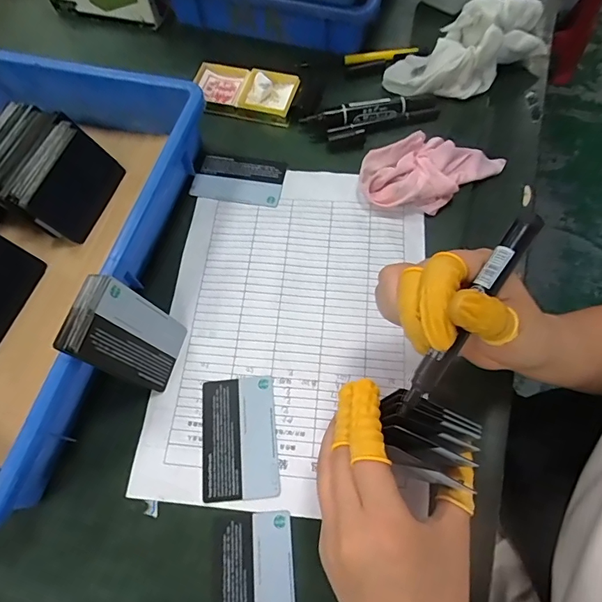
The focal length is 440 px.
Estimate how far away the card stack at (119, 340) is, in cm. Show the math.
Opposite edges: (71, 307), (178, 355)
Actual size across the line of sight ≈ 8.4 cm
Apparent size = √((178 - 71)² + (355 - 307)²) = 117 px
Distance from the camera = focal length · actual size / apparent size = 440 · 8.4 / 117 = 31.6 cm
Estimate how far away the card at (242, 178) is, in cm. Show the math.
Opposite edges: (195, 175), (282, 187)
Actual size across the line of sight ≈ 8.4 cm
Apparent size = √((282 - 195)² + (187 - 175)²) = 88 px
Distance from the camera = focal length · actual size / apparent size = 440 · 8.4 / 88 = 42.0 cm
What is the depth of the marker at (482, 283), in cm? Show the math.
Opposite edges: (533, 214), (400, 415)
Actual size across the line of sight ≈ 12.5 cm
Apparent size = √((533 - 400)² + (415 - 214)²) = 241 px
Distance from the camera = focal length · actual size / apparent size = 440 · 12.5 / 241 = 22.8 cm
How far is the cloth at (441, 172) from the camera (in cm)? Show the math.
Opposite edges: (358, 188), (505, 160)
Actual size across the line of sight ≈ 13.7 cm
Apparent size = √((505 - 358)² + (188 - 160)²) = 150 px
Distance from the camera = focal length · actual size / apparent size = 440 · 13.7 / 150 = 40.2 cm
